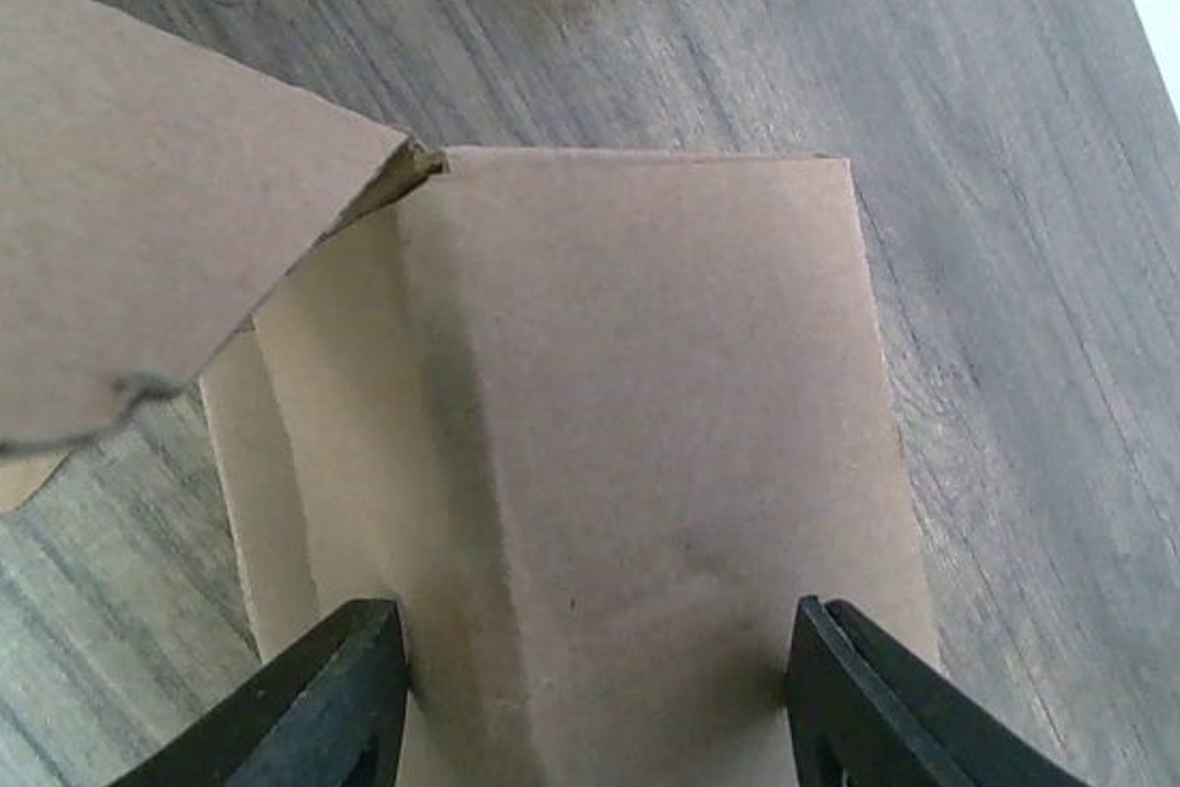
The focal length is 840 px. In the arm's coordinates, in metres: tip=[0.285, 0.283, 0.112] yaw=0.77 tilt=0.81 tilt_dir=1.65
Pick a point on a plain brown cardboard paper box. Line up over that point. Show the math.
Plain brown cardboard paper box: at (558, 402)
Where the gripper would land: (595, 649)
Gap right in the picture ~ -0.014 m
Gap up in the picture ~ 0.026 m
Picture right, in the arm's axes = (cos(yaw), sin(yaw)) = (cos(0.77), sin(0.77)) = (0.718, 0.696)
Picture up, in the arm's axes = (-sin(yaw), cos(yaw)) = (-0.696, 0.718)
Move = gap right * picture right + gap up * picture up = -0.014 * (0.718, 0.696) + 0.026 * (-0.696, 0.718) = (-0.028, 0.009) m
New position = tip + move = (0.285, 0.283) + (-0.028, 0.009) = (0.257, 0.292) m
Length of the move = sqrt((-0.028)**2 + 0.009**2) = 0.029 m
Lined up already (within 0.02 m)? 0.029 >= 0.02, so no
